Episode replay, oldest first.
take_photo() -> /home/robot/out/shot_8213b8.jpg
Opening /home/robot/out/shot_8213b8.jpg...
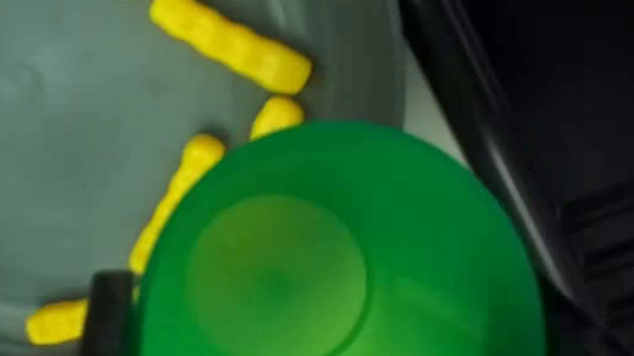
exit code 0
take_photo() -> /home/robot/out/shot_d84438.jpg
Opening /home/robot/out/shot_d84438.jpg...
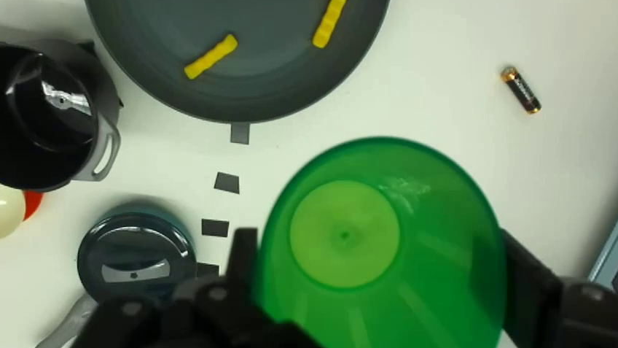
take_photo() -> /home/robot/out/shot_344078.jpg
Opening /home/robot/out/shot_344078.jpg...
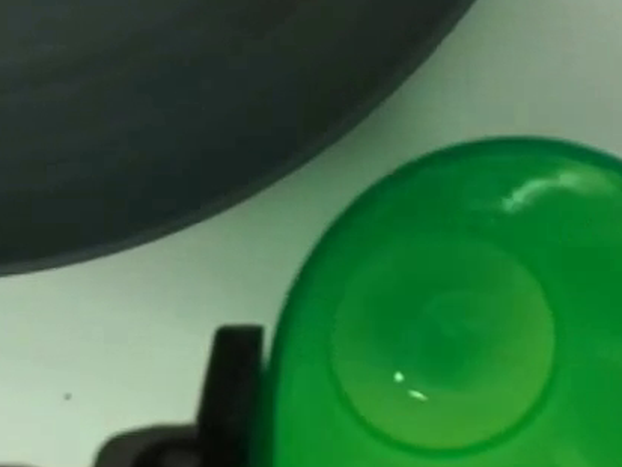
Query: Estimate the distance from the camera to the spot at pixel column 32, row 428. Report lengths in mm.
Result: approx. 241 millimeters
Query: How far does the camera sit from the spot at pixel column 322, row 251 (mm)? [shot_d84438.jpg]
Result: approx. 188 millimeters
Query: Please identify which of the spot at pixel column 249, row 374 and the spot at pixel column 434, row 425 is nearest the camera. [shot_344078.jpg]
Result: the spot at pixel column 249, row 374
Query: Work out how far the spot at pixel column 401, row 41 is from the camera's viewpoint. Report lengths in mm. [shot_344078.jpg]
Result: approx. 198 millimeters
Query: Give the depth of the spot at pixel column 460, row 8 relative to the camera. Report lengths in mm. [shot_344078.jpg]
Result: approx. 188 millimeters
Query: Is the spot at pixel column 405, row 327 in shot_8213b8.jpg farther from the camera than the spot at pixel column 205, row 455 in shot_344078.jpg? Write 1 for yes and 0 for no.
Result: 1
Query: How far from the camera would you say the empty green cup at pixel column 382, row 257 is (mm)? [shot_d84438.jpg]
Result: approx. 189 millimeters
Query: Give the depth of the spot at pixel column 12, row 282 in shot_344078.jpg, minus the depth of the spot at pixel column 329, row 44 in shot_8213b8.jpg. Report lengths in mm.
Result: -41 millimeters
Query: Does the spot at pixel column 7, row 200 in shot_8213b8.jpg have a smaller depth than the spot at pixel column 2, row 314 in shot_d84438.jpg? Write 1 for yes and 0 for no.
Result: 1
